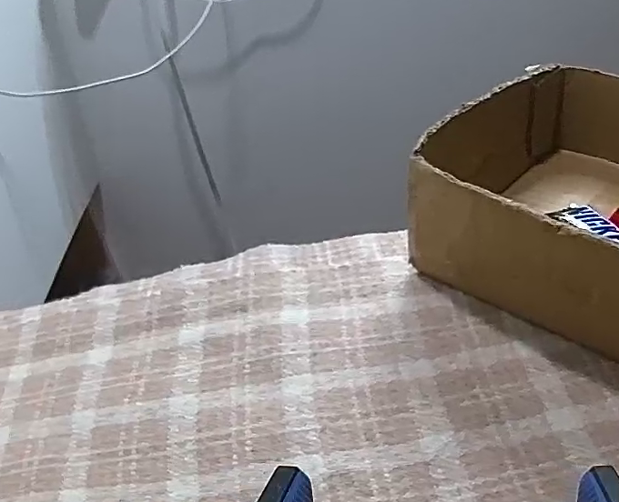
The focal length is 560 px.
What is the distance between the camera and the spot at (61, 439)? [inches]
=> Seen from the camera, the spot at (61, 439) lies at a depth of 8.4 in.
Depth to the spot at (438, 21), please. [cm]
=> The spot at (438, 21) lies at roughly 59.4 cm from the camera.
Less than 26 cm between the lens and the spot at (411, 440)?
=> Yes.
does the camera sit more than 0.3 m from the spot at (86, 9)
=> Yes.
